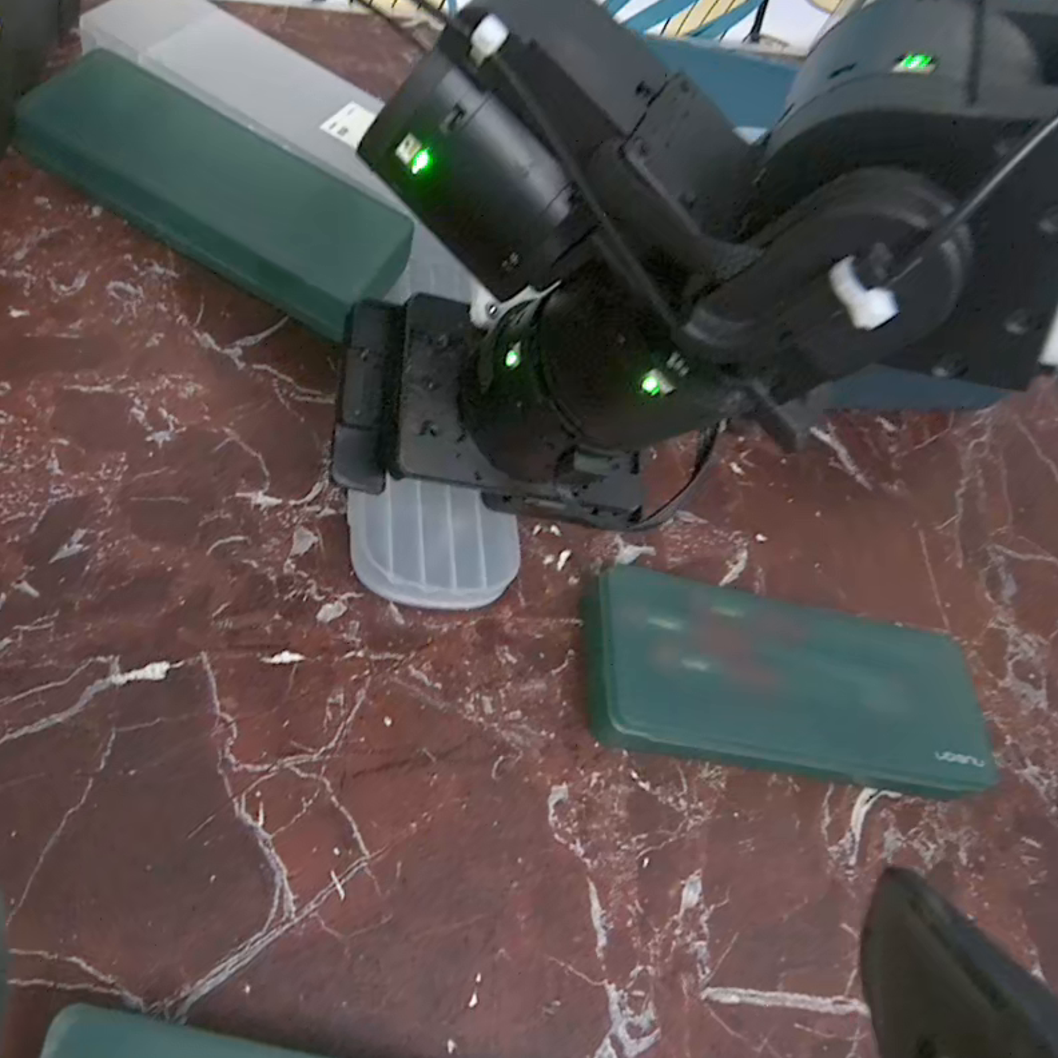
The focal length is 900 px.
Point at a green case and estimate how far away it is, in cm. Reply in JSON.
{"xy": [731, 679], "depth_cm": 39.8}
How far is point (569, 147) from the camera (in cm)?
22.8
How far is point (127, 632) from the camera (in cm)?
34.3
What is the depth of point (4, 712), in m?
0.314
